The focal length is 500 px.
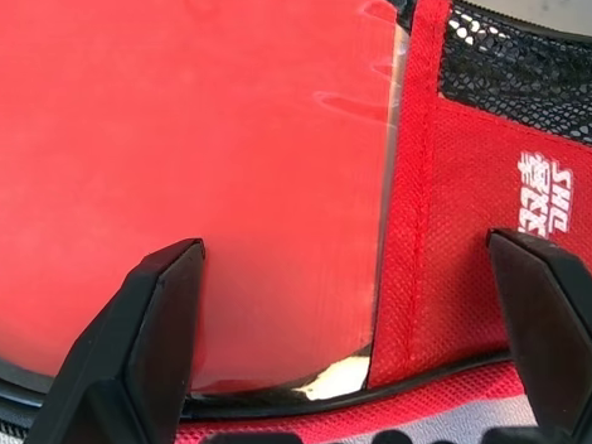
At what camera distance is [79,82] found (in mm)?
151

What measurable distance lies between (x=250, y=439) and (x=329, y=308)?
5.8 cm

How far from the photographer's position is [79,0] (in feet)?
0.539

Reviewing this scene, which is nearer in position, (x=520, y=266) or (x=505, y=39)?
(x=520, y=266)

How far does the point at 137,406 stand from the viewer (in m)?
0.078

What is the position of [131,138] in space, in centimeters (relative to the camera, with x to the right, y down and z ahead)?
(-4.6, -2.4, 14.3)

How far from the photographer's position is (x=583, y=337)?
0.077m

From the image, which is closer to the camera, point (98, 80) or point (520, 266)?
point (520, 266)

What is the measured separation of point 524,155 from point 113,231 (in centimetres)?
11.2

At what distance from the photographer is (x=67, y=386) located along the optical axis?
7.3cm

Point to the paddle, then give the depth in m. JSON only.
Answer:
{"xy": [148, 146], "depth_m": 0.141}

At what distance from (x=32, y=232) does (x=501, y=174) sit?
0.406 ft

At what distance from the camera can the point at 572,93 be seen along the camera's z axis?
0.504 feet

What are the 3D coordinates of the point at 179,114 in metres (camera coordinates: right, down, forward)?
(-0.034, -0.031, 0.147)

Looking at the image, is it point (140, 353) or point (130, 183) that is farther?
point (130, 183)

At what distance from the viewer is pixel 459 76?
6.07 inches

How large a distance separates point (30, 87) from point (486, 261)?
13.7cm

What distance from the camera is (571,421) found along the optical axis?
7.8cm
